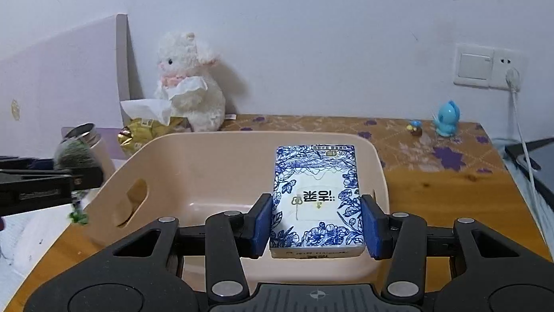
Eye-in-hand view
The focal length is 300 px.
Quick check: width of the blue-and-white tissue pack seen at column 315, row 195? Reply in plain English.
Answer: Edge to edge, the blue-and-white tissue pack seen at column 315, row 195 spans 40 mm.
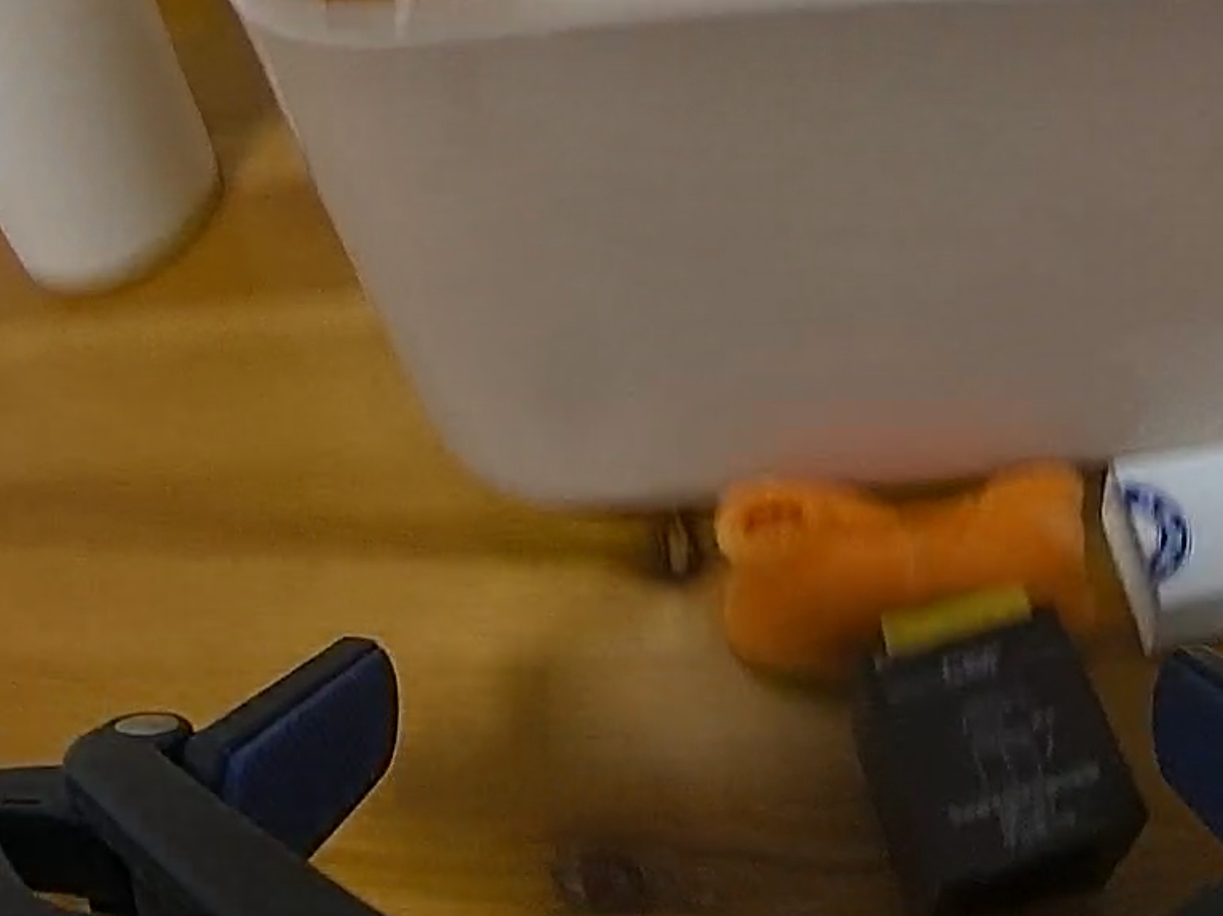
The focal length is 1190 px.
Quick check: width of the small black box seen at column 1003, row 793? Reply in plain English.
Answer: Edge to edge, the small black box seen at column 1003, row 793 spans 35 mm.
